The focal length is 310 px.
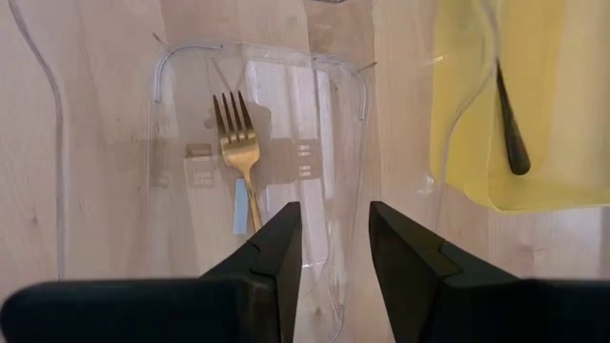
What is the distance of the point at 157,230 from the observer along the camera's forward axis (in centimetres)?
20.9

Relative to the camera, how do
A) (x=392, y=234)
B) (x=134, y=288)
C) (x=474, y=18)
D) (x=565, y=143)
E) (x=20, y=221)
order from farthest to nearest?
(x=565, y=143) → (x=474, y=18) → (x=20, y=221) → (x=392, y=234) → (x=134, y=288)

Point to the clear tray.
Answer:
[152, 113]

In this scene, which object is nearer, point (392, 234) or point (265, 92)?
point (392, 234)

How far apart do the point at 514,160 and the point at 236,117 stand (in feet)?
0.738

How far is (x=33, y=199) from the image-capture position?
193mm

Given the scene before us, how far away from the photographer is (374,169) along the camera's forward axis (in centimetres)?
23.3

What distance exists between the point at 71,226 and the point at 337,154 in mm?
185

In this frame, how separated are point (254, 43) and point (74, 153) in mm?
136

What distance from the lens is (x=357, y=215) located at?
23.5cm

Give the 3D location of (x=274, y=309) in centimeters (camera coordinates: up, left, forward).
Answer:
(-2.7, 0.6, 6.0)

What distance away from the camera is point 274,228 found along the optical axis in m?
0.083

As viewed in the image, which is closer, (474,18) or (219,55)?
(219,55)

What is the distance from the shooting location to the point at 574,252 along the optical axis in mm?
280

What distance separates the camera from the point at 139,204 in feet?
0.673

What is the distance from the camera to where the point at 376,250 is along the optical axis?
97 mm

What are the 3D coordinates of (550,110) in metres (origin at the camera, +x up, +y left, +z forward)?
(0.052, -0.207, 0.255)

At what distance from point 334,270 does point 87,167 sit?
185mm
